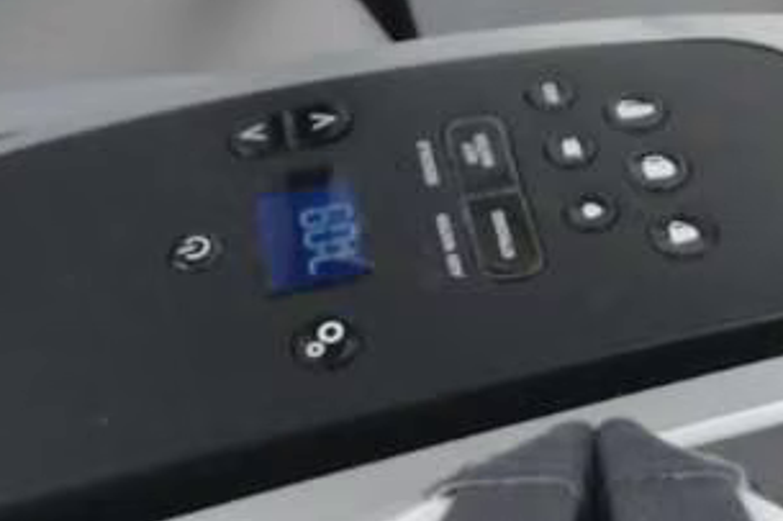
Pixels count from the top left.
Seen from the camera, the small blue display @ (311, 224) lies at a depth of 267 millimeters.
Width-wise, the small blue display @ (311, 224) comes in at 16 millimeters.
